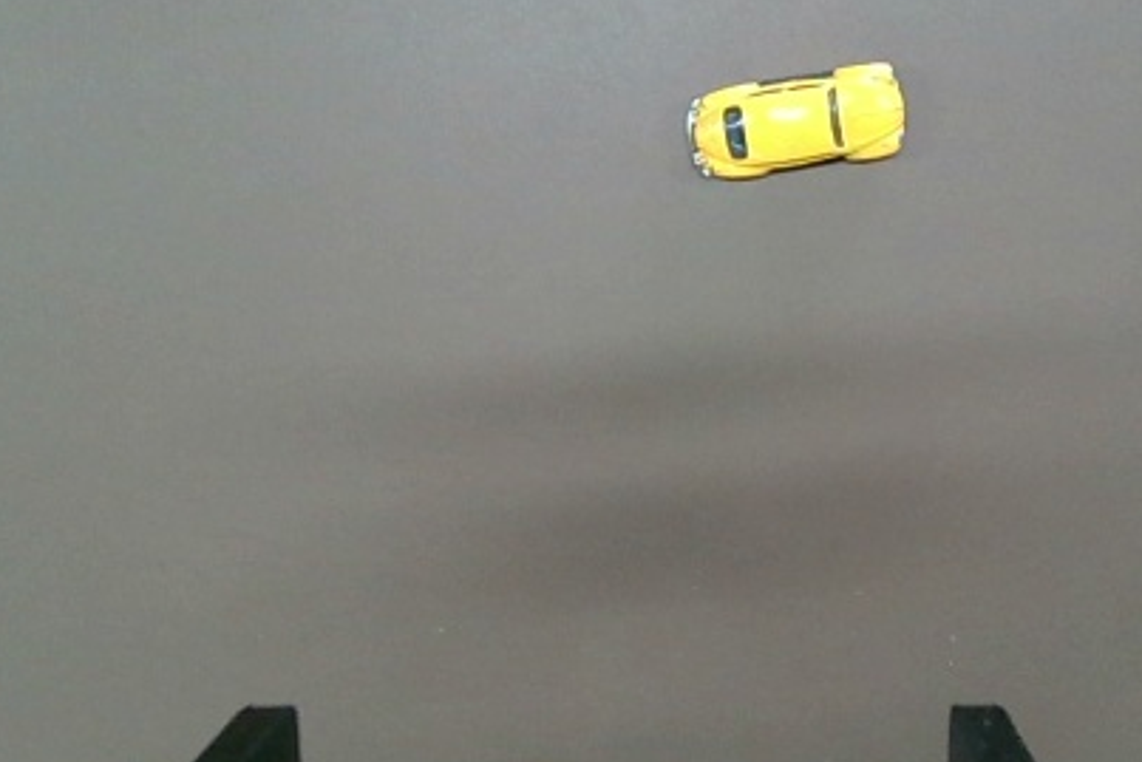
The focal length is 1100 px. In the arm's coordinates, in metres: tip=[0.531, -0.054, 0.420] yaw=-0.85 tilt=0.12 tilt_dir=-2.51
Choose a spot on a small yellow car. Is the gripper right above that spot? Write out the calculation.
Small yellow car: pixel (786, 123)
Where the gripper would land: (685, 260)
Gap right in the picture ≈ 0.053 m
Gap up in the picture ≈ 0.072 m
Picture right, in the arm's axes = (cos(yaw), sin(yaw)) = (cos(-0.85), sin(-0.85)) = (0.660, -0.751)
Picture up, in the arm's axes = (-sin(yaw), cos(yaw)) = (0.751, 0.660)
Move = gap right · picture right + gap up · picture up = 0.053 · (0.660, -0.751) + 0.072 · (0.751, 0.660) = (0.089, 0.008) m
Target = tip + move = (0.531, -0.054) + (0.089, 0.008) = (0.620, -0.046) m
Length of the move = √(0.089² + 0.008²) = 0.089 m
Lined up (within 0.02 m)? 0.089 ≥ 0.02, so no
